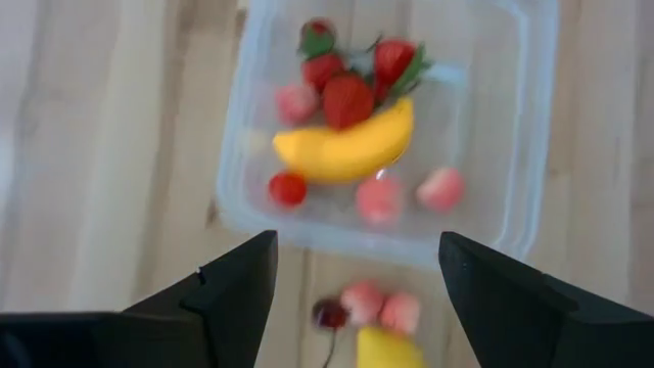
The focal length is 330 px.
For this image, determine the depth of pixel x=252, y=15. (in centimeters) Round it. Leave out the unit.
23
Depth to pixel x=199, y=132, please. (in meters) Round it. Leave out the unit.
0.22
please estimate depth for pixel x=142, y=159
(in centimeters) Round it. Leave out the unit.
22
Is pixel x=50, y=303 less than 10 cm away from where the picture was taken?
Nope
